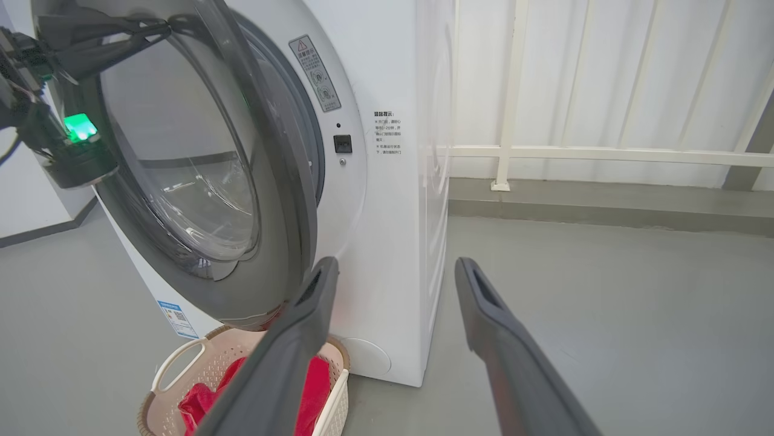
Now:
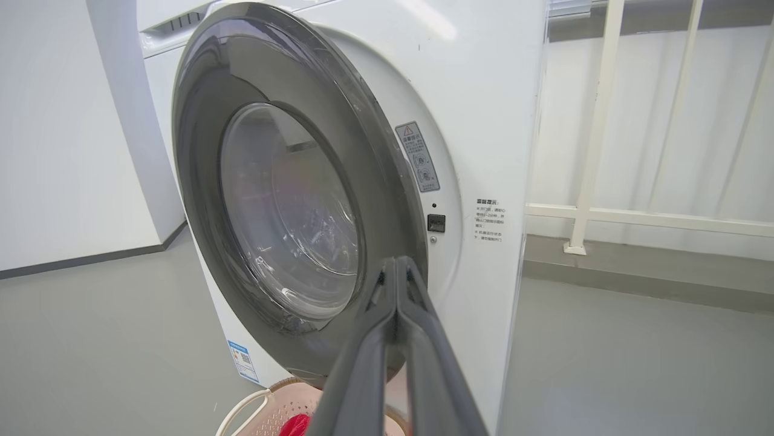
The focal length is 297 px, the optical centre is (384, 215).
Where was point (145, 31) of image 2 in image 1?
out of view
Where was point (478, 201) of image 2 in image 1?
[375, 114]
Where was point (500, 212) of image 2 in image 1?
[397, 123]
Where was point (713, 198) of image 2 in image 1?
[617, 130]
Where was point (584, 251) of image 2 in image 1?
[508, 187]
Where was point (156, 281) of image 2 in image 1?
[76, 260]
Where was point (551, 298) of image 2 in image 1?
[480, 231]
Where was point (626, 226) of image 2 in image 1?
[545, 162]
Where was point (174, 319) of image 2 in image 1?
[101, 294]
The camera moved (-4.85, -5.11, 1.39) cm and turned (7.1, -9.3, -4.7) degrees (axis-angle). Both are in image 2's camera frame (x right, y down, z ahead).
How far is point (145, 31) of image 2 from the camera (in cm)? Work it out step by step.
Match in image 1: out of view, so can't triangulate
Depth ≈ 45.6 cm
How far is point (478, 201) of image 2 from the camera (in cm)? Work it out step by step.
Match in image 1: (375, 114)
Lens distortion: small
With the camera's turn undone = (375, 114) rotated by (-7.1, 9.3, 4.7) degrees = (430, 154)
Shift in x = 430 − 478 = -48 px
Pixels from centre = 430 − 384 = 46 px
Depth = (focal length × move right − pixels from centre × move ahead) / shift = (297 × (-4.85) − 46 × 1.39) / (-48) = (-1440.45 − 63.94) / (-48) = -1504.39 / (-48) = 31.3 cm
